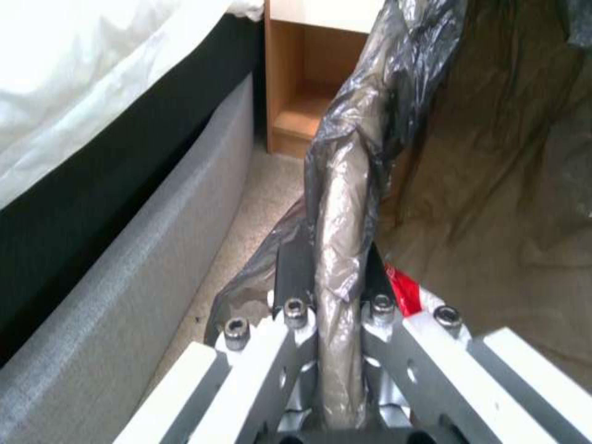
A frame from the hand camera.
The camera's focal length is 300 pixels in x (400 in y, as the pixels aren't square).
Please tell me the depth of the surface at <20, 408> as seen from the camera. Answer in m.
0.305 m

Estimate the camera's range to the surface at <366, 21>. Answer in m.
0.662 m

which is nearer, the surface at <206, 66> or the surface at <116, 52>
The surface at <116, 52>

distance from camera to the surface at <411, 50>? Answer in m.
0.119 m

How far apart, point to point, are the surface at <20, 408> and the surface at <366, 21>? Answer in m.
0.739 m

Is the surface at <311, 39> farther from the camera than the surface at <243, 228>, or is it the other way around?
The surface at <311, 39>

